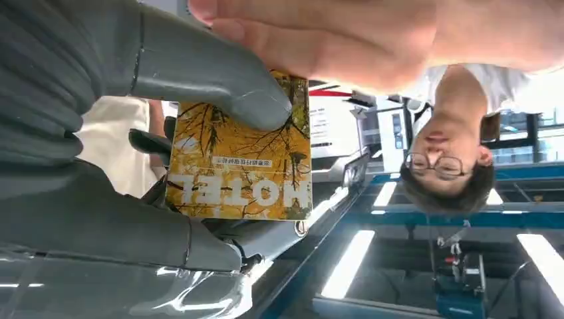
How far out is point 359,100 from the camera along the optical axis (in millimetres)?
3209

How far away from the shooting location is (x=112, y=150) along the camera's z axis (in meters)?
0.83

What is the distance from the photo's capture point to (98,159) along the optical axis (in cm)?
78.1

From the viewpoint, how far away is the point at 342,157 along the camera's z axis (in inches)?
294.55

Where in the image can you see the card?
(240, 160)
